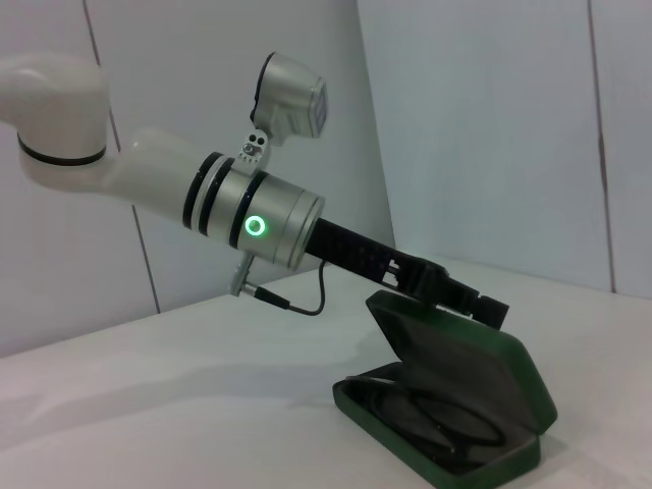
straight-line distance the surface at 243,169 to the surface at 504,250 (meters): 0.443
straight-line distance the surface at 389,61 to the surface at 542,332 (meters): 0.456
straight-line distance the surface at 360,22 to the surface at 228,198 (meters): 0.593
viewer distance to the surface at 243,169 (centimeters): 41.7
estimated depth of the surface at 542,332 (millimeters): 577
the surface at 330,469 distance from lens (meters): 0.415
